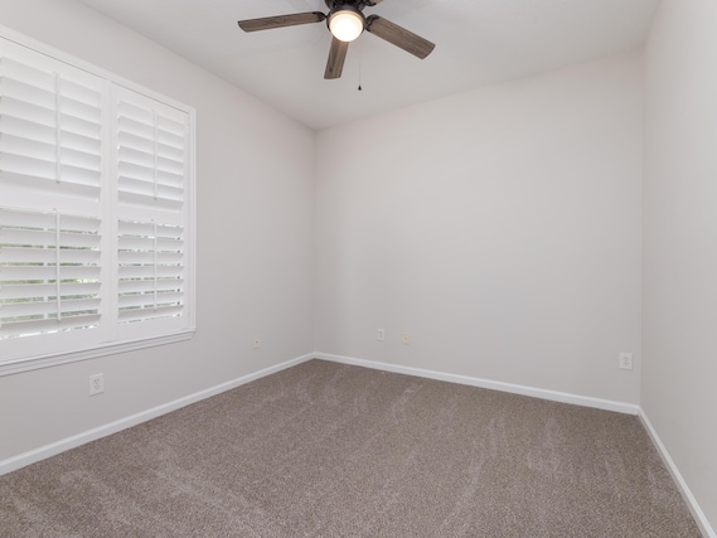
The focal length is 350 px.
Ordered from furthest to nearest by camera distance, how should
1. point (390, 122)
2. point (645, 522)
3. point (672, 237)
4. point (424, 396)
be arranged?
point (390, 122), point (424, 396), point (672, 237), point (645, 522)

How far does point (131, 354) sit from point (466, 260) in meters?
2.67

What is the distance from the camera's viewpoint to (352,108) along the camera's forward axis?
345 cm

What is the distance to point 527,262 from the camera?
2.84 metres

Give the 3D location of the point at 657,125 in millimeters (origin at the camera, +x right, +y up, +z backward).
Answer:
(1832, 879, -2115)

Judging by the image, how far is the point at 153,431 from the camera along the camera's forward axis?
7.41 ft

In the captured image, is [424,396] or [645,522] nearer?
[645,522]

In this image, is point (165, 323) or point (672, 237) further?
point (165, 323)

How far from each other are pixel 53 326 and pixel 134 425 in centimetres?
83

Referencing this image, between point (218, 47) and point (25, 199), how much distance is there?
1.57 metres

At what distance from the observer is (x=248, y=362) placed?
3203 mm

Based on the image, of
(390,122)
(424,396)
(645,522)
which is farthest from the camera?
(390,122)

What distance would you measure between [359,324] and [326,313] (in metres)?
0.44

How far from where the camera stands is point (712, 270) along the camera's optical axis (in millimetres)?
1379

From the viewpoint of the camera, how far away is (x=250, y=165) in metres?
3.19

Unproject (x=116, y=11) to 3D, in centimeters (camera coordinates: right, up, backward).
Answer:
(-148, 157, -216)

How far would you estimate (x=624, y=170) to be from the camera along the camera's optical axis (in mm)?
2494

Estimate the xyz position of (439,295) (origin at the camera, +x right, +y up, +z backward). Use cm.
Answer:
(76, -25, -325)

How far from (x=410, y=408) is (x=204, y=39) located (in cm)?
300

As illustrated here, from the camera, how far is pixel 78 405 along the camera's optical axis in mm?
2090

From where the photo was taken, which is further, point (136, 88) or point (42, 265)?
point (136, 88)

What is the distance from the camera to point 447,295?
10.5 ft

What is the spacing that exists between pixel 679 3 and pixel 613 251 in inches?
57.9
